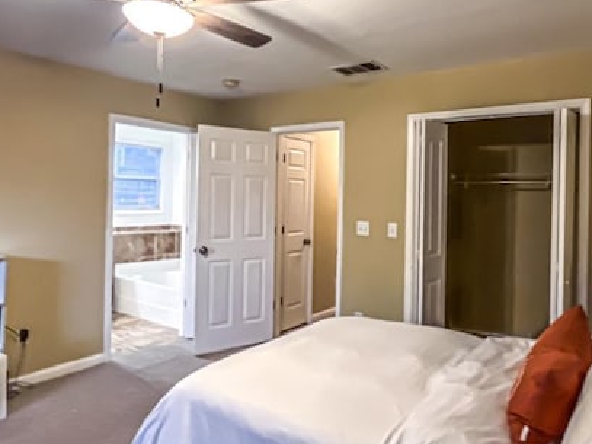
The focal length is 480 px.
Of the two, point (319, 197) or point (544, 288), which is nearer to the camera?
point (544, 288)

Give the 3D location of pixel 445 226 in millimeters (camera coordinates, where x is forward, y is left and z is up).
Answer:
(4055, -1310, -38)

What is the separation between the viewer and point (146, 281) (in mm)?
6265

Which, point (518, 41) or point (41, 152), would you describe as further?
point (41, 152)

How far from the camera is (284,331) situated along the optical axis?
207 inches

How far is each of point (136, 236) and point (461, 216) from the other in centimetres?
434

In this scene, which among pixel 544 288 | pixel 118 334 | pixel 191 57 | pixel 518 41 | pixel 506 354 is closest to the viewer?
pixel 506 354

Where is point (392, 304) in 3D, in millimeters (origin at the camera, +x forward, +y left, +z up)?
(4064, -829, -707)

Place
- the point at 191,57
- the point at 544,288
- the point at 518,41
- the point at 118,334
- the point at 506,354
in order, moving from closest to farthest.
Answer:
the point at 506,354, the point at 518,41, the point at 191,57, the point at 544,288, the point at 118,334

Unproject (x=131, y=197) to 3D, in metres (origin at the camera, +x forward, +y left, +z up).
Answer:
(6.91, 2.21, 0.35)

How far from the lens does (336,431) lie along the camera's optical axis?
5.39 feet

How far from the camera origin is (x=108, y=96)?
4303mm

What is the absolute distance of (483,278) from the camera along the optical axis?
4.73 m

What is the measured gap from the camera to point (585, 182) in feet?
9.85

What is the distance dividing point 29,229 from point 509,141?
425 cm

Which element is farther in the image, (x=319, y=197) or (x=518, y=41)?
(x=319, y=197)

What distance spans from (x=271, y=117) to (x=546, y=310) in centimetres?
330

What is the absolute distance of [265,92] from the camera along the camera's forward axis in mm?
4825

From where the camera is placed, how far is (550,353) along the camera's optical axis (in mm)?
1643

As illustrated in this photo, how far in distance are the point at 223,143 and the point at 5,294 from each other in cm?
204

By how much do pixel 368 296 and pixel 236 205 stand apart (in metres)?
1.53

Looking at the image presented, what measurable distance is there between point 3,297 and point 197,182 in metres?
1.65

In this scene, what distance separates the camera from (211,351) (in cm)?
456
